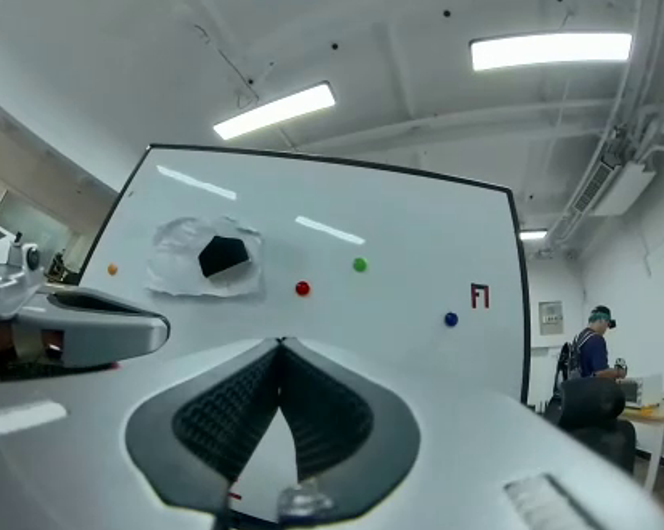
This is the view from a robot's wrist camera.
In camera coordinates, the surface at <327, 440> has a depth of 0.08 metres.
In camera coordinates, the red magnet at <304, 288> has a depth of 0.54 metres.
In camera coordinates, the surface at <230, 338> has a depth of 0.49 metres.
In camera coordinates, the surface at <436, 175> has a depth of 0.65 metres.
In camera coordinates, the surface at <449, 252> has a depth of 0.59 metres.
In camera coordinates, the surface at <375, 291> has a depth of 0.55 metres.
